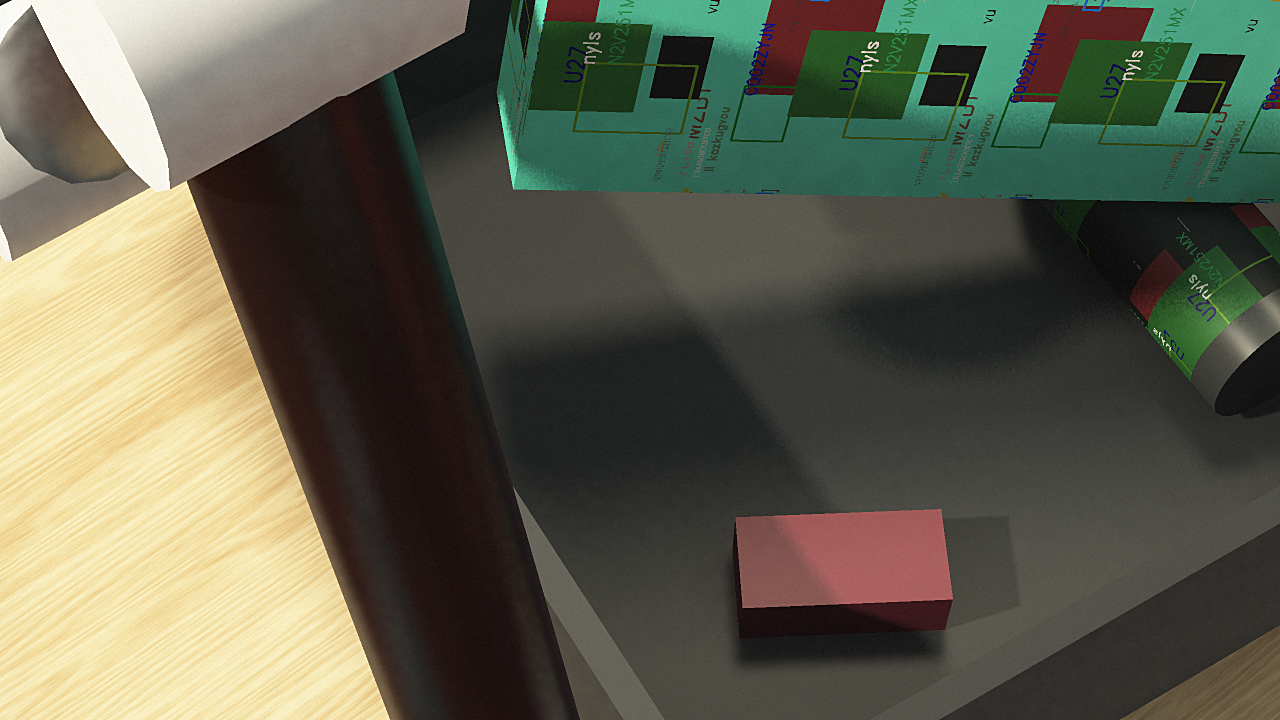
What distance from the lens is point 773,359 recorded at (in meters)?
1.016

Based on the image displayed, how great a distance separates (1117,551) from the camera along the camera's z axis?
0.971 m

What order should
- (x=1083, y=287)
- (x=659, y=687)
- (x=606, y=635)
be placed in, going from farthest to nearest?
(x=1083, y=287) > (x=659, y=687) > (x=606, y=635)

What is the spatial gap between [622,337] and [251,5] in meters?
0.549

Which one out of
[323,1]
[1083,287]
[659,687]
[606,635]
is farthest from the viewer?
[1083,287]

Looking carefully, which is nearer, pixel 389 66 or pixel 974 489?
pixel 389 66

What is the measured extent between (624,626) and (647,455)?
0.077m

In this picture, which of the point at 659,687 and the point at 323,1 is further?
the point at 659,687

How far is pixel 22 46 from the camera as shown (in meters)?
0.620

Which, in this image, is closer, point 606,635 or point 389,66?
point 389,66

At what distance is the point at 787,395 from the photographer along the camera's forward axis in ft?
3.304

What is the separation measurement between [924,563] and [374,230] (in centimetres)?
44.8

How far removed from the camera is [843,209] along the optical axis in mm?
1056

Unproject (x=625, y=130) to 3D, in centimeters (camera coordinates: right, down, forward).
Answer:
(-0.5, -8.4, 89.5)

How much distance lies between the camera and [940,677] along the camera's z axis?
0.942 metres

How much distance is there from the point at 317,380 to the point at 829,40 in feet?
1.205

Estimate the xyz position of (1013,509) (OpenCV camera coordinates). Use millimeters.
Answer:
(150, 60, 980)

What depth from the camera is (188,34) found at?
47.5 cm

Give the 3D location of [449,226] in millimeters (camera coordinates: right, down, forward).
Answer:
(-82, -57, 1049)

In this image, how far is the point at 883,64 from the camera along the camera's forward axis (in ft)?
2.919

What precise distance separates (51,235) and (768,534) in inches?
13.46

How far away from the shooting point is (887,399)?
39.63 inches

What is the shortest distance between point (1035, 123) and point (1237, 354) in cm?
12.5
